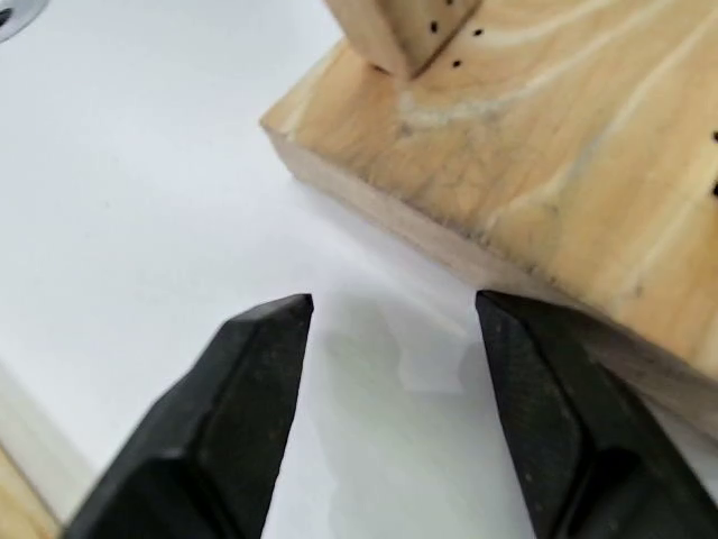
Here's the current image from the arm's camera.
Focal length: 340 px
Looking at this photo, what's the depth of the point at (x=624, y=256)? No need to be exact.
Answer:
The point at (x=624, y=256) sits about 7cm away.
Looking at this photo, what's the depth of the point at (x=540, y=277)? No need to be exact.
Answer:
The point at (x=540, y=277) sits about 7cm away.
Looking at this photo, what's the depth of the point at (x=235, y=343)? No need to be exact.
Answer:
The point at (x=235, y=343) sits about 6cm away.
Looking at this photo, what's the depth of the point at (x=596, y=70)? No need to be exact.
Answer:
The point at (x=596, y=70) sits about 9cm away.
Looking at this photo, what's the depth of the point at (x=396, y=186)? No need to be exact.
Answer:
The point at (x=396, y=186) sits about 9cm away.
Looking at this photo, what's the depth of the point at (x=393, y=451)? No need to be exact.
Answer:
The point at (x=393, y=451) sits about 9cm away.
